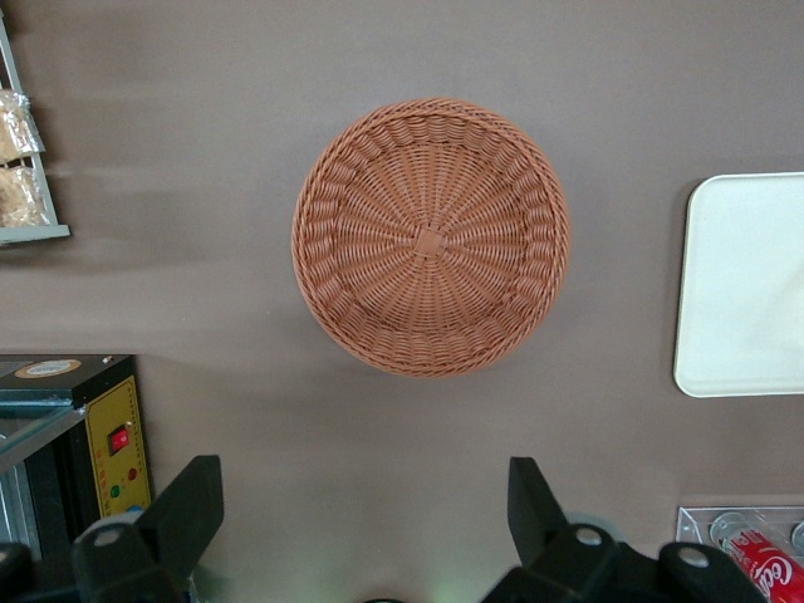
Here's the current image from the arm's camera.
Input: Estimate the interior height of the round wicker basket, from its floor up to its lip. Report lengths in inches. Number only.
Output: 1.7
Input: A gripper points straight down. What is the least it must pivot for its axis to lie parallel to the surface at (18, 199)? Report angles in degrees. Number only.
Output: 78
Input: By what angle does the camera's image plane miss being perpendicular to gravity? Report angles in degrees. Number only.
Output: 12
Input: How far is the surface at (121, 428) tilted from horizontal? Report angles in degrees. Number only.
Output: 90
